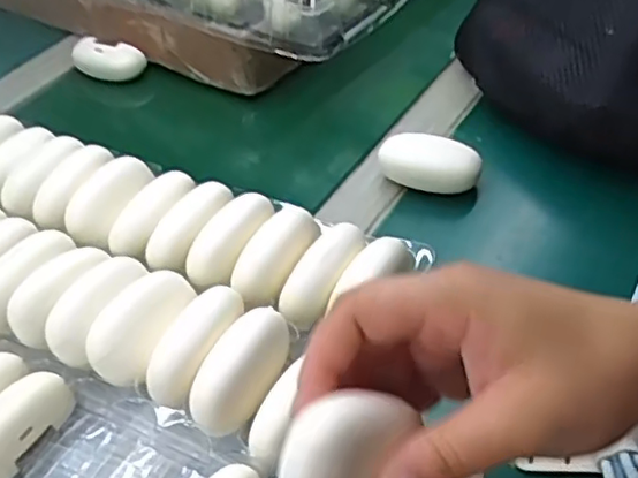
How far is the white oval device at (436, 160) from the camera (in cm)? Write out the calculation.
Opposite edges: (377, 154), (481, 174)
True size ≈ 7.2 cm
Size in pixels = sqrt((481 - 377)^2 + (174 - 154)^2) = 106 px
Focal length ≈ 730 px
Distance from the camera = focal length * true size / size in pixels = 730 * 7.2 / 106 = 49.6 cm
